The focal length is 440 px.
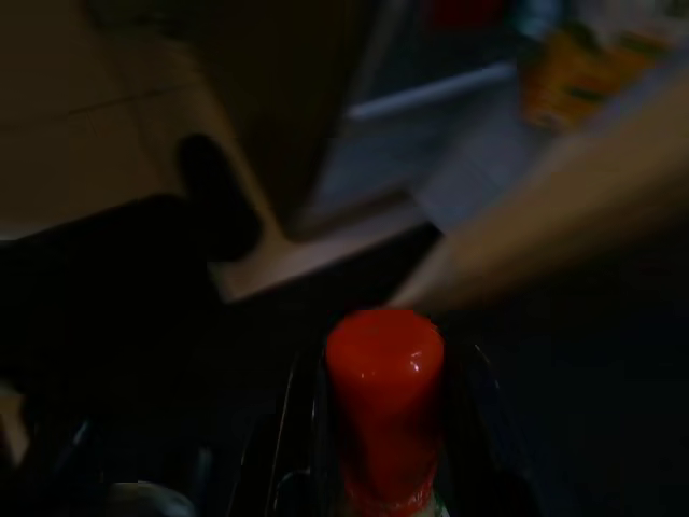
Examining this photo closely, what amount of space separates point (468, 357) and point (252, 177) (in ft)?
2.198

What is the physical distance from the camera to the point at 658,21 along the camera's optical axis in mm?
350

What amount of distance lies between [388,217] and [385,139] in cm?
27.7

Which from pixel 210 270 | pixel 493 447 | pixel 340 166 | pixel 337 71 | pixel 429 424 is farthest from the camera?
pixel 210 270

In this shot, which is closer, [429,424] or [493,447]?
[493,447]

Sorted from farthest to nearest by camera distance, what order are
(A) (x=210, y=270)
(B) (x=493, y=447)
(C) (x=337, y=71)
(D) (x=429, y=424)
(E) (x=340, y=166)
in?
1. (A) (x=210, y=270)
2. (E) (x=340, y=166)
3. (C) (x=337, y=71)
4. (D) (x=429, y=424)
5. (B) (x=493, y=447)

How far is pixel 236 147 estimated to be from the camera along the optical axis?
2.390ft

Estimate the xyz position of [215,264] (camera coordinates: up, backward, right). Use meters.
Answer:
(-0.017, -0.672, -0.200)

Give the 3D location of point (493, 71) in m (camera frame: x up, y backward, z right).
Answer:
(0.222, -0.531, 0.181)

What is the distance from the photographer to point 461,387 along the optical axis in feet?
0.272

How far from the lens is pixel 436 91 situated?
490 mm

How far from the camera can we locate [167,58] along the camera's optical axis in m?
0.782

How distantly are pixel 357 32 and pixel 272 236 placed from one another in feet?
1.366

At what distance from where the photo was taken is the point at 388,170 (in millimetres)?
626

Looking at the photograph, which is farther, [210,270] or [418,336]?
[210,270]

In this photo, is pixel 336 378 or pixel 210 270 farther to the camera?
pixel 210 270

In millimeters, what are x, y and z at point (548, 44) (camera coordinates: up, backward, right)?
(203, -423, 198)

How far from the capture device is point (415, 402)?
0.274 feet

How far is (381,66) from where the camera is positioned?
1.299 feet

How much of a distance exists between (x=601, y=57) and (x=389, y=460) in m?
0.422

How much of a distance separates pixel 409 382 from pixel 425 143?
1.826ft

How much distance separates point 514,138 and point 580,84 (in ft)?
0.254

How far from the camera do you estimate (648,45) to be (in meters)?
0.370
